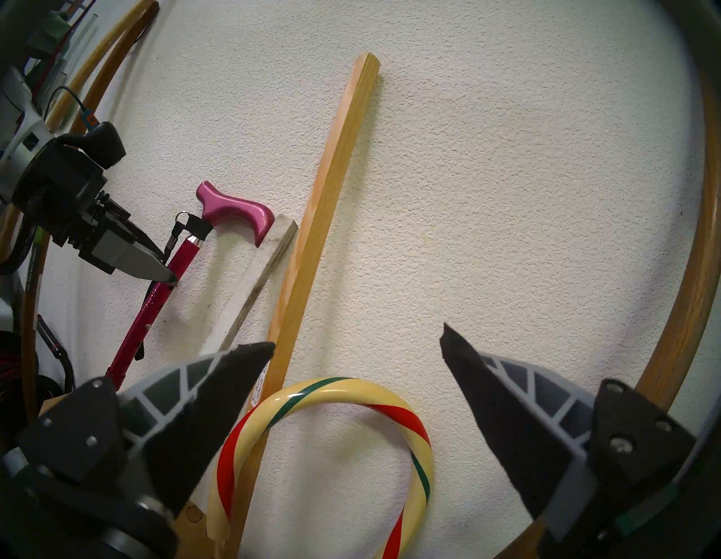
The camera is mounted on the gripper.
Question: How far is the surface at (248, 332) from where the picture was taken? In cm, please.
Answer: around 31.0cm

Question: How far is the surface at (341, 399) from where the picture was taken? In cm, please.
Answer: around 22.3cm

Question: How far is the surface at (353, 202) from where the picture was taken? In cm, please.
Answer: around 27.7cm

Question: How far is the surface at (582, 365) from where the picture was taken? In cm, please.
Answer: around 21.8cm

